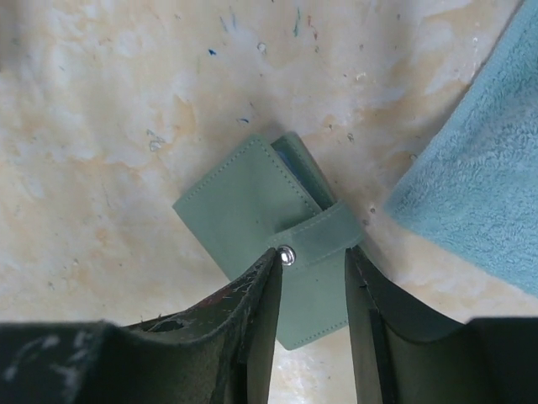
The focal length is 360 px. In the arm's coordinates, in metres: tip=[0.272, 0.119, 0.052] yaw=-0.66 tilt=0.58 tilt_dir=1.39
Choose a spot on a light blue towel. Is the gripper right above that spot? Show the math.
Light blue towel: at (537, 188)
Where the gripper would land: (328, 233)
Offset right in the picture ≈ 0.080 m
Offset up in the picture ≈ 0.031 m
Picture right, in the arm's axes = (cos(yaw), sin(yaw)) = (cos(-0.66), sin(-0.66)) = (0.790, -0.613)
Picture up, in the arm's axes = (-sin(yaw), cos(yaw)) = (0.613, 0.790)
Move = offset right × picture right + offset up × picture up = 0.080 × (0.790, -0.613) + 0.031 × (0.613, 0.790) = (0.082, -0.025) m
New position = tip + move = (0.272, 0.119) + (0.082, -0.025) = (0.354, 0.094) m
Length of the move = √(0.082² + (-0.025)²) = 0.086 m
Lined up (within 0.02 m)? 0.086 ≥ 0.02, so no
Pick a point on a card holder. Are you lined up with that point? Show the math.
Card holder: at (260, 205)
Where the gripper would land: (328, 233)
Offset right in the picture ≈ -0.035 m
Offset up in the picture ≈ 0.009 m
Picture right, in the arm's axes = (cos(yaw), sin(yaw)) = (cos(-0.66), sin(-0.66)) = (0.790, -0.613)
Picture up, in the arm's axes = (-sin(yaw), cos(yaw)) = (0.613, 0.790)
Move = offset right × picture right + offset up × picture up = -0.035 × (0.790, -0.613) + 0.009 × (0.613, 0.790) = (-0.022, 0.029) m
New position = tip + move = (0.272, 0.119) + (-0.022, 0.029) = (0.250, 0.148) m
Length of the move = √((-0.022)² + 0.029²) = 0.036 m
Lined up (within 0.02 m)? 0.036 ≥ 0.02, so no
